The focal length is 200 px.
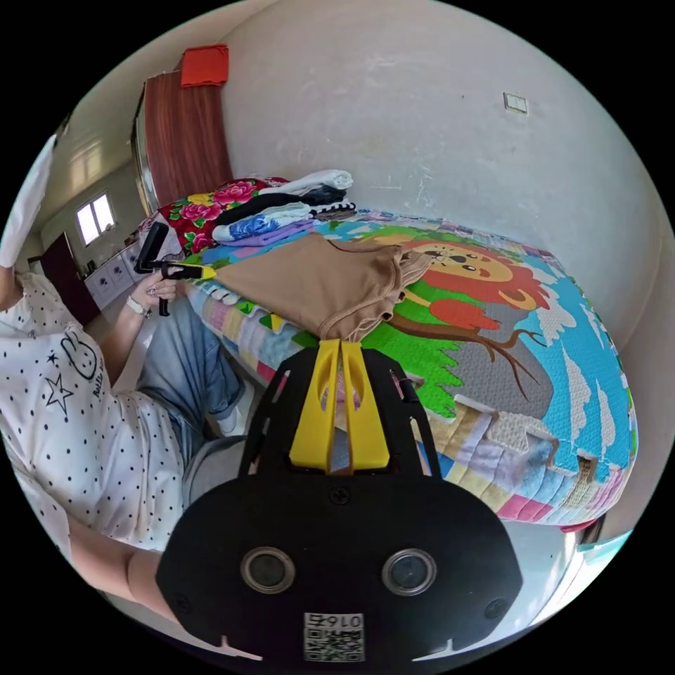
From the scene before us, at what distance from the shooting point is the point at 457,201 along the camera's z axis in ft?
3.059

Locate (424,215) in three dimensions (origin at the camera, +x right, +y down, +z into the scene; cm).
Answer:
(58.7, -88.1, 112.3)

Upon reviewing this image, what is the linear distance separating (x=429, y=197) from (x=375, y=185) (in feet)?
1.331

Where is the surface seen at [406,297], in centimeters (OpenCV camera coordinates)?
(13.7, -9.4, 37.9)

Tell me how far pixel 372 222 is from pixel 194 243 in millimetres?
1087

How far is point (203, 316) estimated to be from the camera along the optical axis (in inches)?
23.86

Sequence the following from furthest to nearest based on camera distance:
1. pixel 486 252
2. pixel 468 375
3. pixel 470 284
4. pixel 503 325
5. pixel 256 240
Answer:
pixel 256 240
pixel 486 252
pixel 470 284
pixel 503 325
pixel 468 375

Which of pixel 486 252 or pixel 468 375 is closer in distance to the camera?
pixel 468 375

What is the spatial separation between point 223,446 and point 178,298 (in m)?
0.701

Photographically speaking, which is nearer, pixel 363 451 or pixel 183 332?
pixel 363 451

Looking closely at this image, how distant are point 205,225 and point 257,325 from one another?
1125mm

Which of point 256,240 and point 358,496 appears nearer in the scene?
point 358,496

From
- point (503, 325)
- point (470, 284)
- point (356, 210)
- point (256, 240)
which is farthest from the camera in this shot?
point (356, 210)

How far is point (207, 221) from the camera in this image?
0.981 metres

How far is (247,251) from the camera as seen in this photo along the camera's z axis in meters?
0.825

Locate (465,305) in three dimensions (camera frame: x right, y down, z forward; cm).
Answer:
(25.2, -7.6, 34.3)

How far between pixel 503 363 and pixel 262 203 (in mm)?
1067

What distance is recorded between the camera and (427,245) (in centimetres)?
63.3

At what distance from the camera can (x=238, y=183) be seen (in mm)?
1226

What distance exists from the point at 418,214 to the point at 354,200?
52.0 cm

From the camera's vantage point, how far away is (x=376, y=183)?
113.8 centimetres

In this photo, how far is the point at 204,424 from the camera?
2.043 feet

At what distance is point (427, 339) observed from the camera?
292 mm
